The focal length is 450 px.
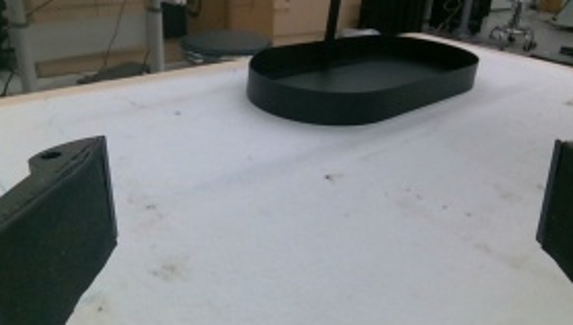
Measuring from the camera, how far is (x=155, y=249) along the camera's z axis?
0.223 m

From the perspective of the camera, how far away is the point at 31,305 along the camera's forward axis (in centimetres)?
6.2

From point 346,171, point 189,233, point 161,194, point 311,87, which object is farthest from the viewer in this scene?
point 311,87

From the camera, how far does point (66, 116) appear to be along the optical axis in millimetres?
359

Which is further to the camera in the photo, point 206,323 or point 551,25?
point 551,25

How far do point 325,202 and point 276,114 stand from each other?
0.137 metres

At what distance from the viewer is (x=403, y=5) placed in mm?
1584

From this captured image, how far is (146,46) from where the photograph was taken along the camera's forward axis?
2.050 m

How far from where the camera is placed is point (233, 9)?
2166 millimetres

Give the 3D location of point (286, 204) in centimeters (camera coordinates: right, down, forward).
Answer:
(0.0, 2.5, 26.7)

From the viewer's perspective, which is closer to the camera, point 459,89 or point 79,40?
point 459,89

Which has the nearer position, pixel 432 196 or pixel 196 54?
pixel 432 196

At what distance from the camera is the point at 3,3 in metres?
2.184

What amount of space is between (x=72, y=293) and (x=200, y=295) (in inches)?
5.17

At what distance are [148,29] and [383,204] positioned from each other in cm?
192.2

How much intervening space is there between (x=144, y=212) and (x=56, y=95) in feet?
0.711

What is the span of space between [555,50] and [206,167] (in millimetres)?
3879

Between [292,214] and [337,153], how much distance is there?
90mm

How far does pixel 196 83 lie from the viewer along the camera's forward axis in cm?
44.9

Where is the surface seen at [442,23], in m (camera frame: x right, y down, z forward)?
(1.301, -1.157, 3.652)

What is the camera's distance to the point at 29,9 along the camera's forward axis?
1693 mm

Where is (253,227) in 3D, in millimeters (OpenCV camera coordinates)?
(-18, 35, 245)

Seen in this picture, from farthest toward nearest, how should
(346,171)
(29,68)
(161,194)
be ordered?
(29,68) > (346,171) > (161,194)
